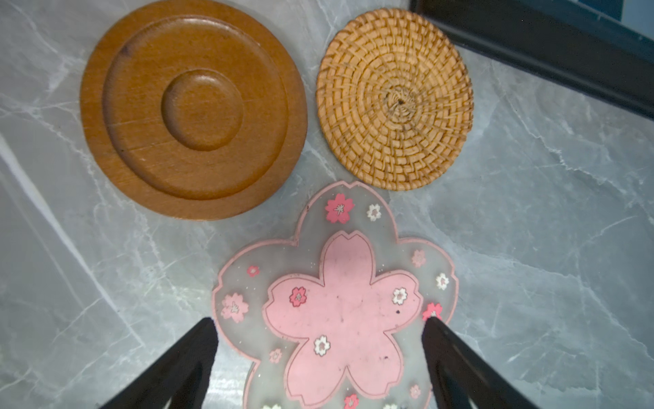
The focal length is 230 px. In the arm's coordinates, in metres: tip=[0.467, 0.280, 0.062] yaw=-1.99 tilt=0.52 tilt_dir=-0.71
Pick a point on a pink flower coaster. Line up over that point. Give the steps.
Pink flower coaster: pixel (328, 313)
Spot straight below the gripper: (304, 289)
Gap right in the image ≈ 0.015 m
Gap up in the image ≈ -0.015 m
Image right, in the arm's axes = (cos(yaw), sin(yaw)) = (cos(-1.99), sin(-1.99)) = (-0.407, -0.913)
Image up, in the arm's axes = (-sin(yaw), cos(yaw)) = (0.913, -0.407)
Move = gap right × image right + gap up × image up = 0.015 × (-0.407, -0.913) + (-0.015) × (0.913, -0.407) = (-0.020, -0.008) m
Goal = tip + move = (0.467, 0.280) + (-0.020, -0.008) = (0.447, 0.272) m
Distance to move = √((-0.020)² + (-0.008)²) = 0.022 m
Lined up to begin with (within 0.02 m)? 0.022 ≥ 0.02, so no
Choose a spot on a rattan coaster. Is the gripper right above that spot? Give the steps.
Rattan coaster: pixel (393, 90)
Spot straight below the gripper: (304, 289)
Gap right in the image ≈ 0.057 m
Gap up in the image ≈ 0.116 m
Image right, in the arm's axes = (cos(yaw), sin(yaw)) = (cos(-1.99), sin(-1.99)) = (-0.407, -0.913)
Image up, in the arm's axes = (-sin(yaw), cos(yaw)) = (0.913, -0.407)
Move = gap right × image right + gap up × image up = 0.057 × (-0.407, -0.913) + 0.116 × (0.913, -0.407) = (0.083, -0.099) m
Goal = tip + move = (0.467, 0.280) + (0.083, -0.099) = (0.550, 0.181) m
Distance to move = √(0.083² + (-0.099)²) = 0.129 m
Lined up (within 0.02 m)? 0.129 ≥ 0.02, so no
